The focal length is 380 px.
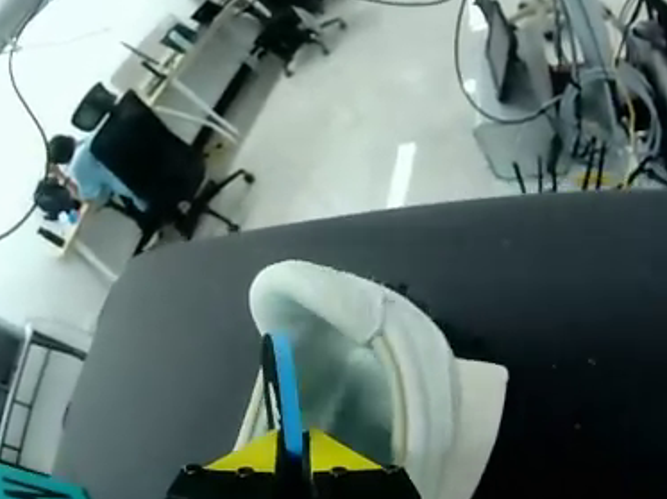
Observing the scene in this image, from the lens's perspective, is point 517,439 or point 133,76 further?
point 133,76

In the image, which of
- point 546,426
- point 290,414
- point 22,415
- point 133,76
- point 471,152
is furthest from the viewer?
point 133,76

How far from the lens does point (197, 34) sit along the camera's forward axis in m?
2.693

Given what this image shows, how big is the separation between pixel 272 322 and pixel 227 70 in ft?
12.626

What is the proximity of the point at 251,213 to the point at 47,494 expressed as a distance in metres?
1.825

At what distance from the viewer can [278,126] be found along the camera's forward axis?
2440 mm

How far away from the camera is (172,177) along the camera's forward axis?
6.164ft

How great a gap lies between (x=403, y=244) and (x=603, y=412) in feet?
0.553

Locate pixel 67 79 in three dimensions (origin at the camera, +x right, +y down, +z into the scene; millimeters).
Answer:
(-2096, -1469, 2285)

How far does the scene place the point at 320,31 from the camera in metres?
2.670

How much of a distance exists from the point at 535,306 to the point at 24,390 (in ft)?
10.163

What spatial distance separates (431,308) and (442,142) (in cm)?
133.2

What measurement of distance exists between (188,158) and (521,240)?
203.6cm

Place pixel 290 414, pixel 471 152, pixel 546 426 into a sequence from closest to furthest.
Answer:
1. pixel 290 414
2. pixel 546 426
3. pixel 471 152

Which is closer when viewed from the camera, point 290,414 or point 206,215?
point 290,414

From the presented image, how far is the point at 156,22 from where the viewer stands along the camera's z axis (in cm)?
285.4

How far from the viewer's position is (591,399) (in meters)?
0.135

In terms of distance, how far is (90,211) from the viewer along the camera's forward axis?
1956 mm

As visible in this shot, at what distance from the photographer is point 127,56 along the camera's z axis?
2.665 meters

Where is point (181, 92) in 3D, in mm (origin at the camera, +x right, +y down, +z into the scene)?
(-1130, -1244, 2566)

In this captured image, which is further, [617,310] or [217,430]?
[217,430]

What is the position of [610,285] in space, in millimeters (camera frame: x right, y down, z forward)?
(143, 14, 155)

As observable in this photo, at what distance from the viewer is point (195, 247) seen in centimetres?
47.3
